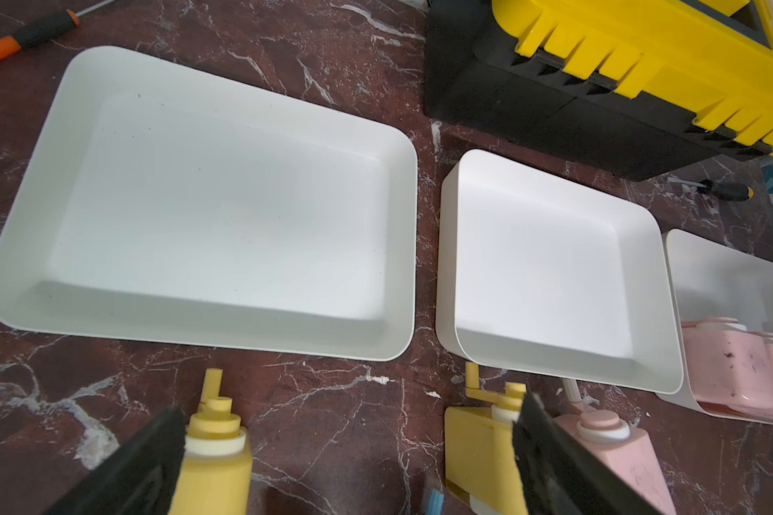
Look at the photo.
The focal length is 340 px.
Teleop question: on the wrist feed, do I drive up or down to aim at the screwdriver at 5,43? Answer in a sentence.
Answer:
Camera frame says up.
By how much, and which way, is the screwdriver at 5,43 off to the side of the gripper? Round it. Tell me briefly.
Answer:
About 0.25 m to the left.
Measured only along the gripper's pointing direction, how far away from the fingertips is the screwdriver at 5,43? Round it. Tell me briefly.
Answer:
0.22 m or so.
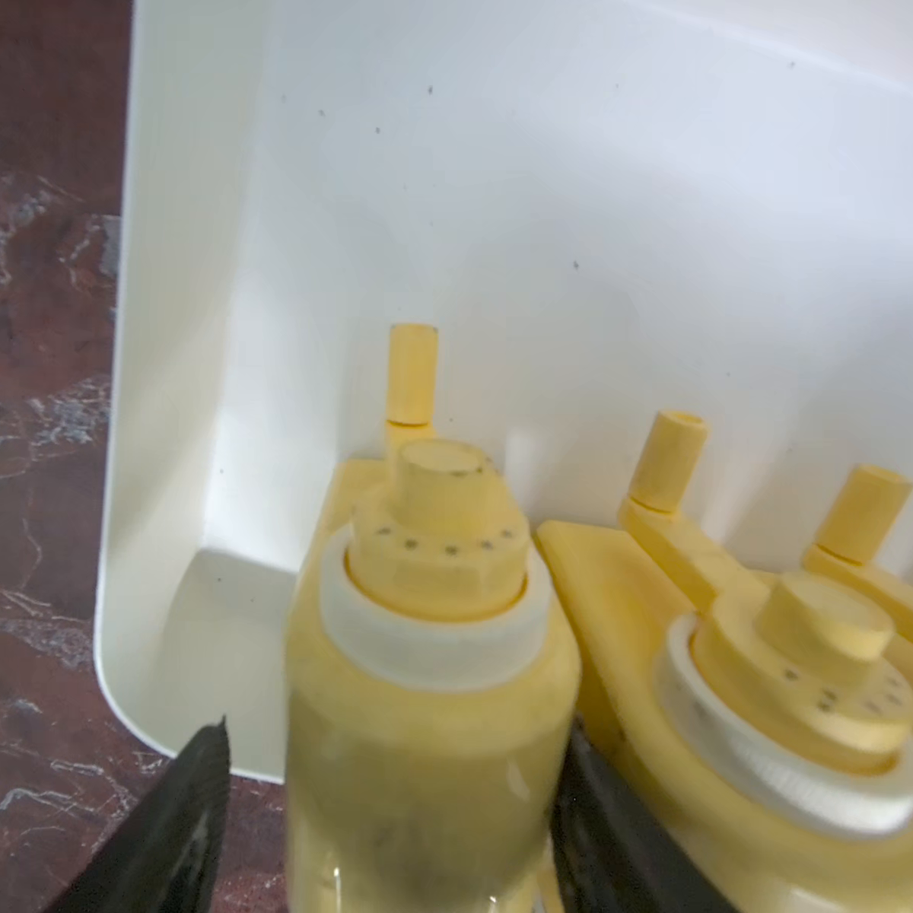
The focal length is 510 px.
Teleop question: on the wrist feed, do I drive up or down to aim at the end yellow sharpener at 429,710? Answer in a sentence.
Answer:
Camera frame says up.
